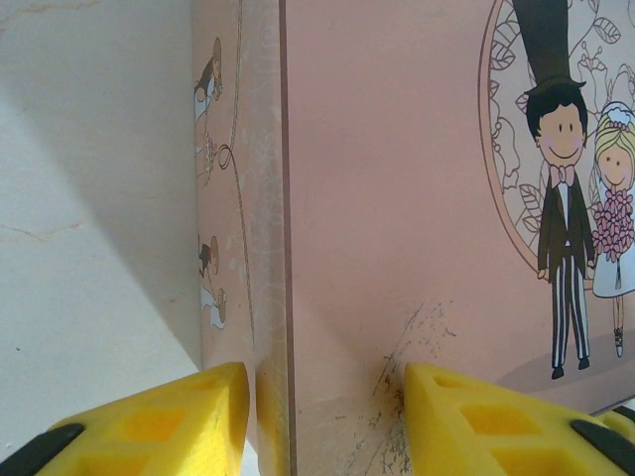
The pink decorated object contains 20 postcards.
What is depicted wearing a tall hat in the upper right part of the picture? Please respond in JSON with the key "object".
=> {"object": "cartoon groom"}
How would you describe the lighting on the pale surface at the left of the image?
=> Bright, with a distinct diagonal shadow.
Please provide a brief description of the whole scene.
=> A pink box-like object decorated with cartoon wedding illustrations rests on a pale surface with faint veins. Two yellow gripper fingers are visible at the bottom of the view, and dark scuff marks appear on the pink face near them.
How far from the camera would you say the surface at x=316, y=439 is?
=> 8.6 centimetres
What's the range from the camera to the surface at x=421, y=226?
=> 9.9 centimetres
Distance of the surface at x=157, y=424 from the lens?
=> 7.2 centimetres
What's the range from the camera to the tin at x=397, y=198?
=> 9.6 centimetres
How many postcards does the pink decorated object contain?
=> 20 postcards
